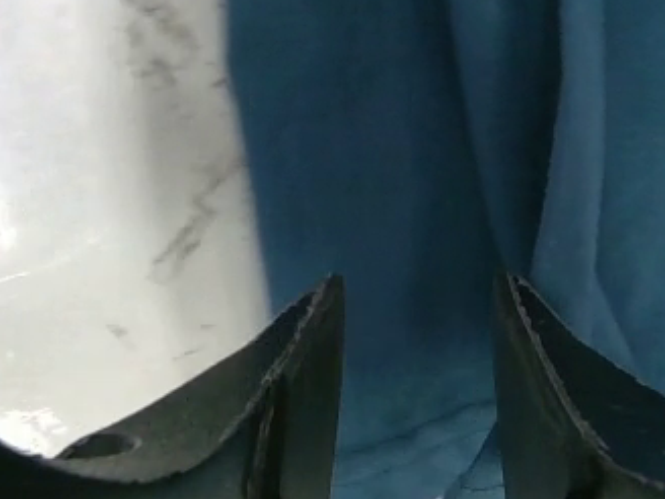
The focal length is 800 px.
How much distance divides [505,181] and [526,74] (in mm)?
23

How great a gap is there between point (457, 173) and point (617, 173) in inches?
1.40

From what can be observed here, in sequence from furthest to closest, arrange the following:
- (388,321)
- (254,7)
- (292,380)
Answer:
(388,321) → (254,7) → (292,380)

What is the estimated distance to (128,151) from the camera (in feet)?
0.520

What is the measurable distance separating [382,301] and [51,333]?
6.7 centimetres

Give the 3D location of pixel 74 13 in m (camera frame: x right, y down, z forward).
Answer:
(-0.047, -0.044, 0.149)

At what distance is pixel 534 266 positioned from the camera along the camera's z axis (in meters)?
0.171

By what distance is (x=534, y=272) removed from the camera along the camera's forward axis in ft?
0.562

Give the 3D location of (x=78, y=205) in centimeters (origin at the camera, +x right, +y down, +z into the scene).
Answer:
(-4.9, -0.9, 15.9)

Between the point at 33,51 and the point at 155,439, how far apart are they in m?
0.096

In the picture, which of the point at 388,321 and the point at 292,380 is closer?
the point at 292,380

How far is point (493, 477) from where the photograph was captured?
19.1 centimetres

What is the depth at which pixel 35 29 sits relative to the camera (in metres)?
0.149

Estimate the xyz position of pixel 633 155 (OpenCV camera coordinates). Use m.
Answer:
(0.066, -0.021, 0.168)

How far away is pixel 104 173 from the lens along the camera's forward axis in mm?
158

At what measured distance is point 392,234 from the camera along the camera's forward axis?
17.2 cm

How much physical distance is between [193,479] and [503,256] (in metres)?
0.123

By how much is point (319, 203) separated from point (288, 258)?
0.013 m

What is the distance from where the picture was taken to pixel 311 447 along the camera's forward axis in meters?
0.105

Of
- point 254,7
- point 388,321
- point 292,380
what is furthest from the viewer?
point 388,321

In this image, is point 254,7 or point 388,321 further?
point 388,321

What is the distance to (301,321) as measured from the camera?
12.0cm
